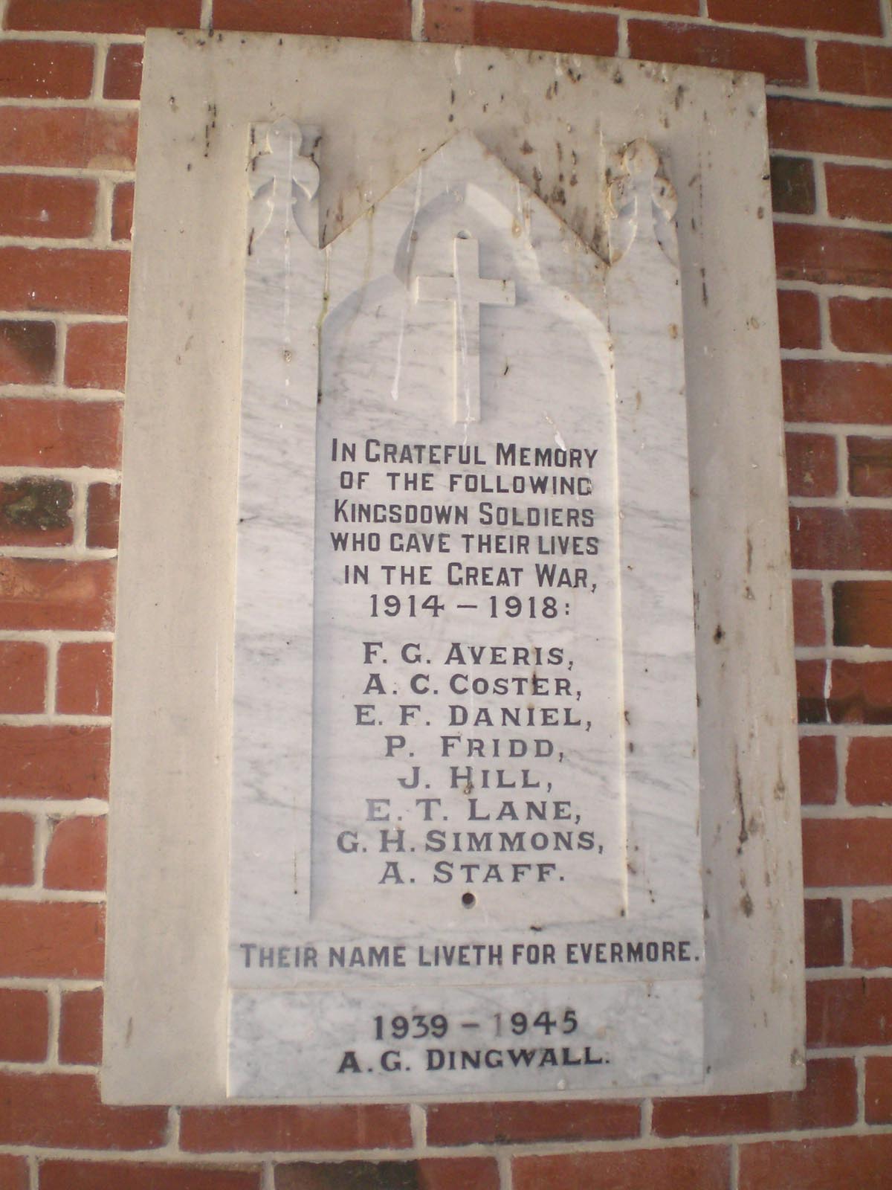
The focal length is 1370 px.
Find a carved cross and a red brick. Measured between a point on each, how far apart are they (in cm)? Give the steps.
Carved cross: at (465, 318), depth ~ 143.9 cm
Red brick: at (294, 1128), depth ~ 139.0 cm
Difference across the image ~ 84.9 cm
Depth difference = 143.9 - 139.0 = 4.9 cm
Distance = sqrt(difference across the image**2 + depth difference**2) = sqrt(84.9**2 + 4.9**2) = 85.0 cm
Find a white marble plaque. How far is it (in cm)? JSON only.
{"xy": [465, 642], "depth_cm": 140.4}
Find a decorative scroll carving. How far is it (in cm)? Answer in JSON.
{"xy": [285, 182], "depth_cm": 143.8}
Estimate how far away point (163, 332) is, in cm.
143.2
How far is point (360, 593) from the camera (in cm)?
139.9
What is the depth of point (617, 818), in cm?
140.1
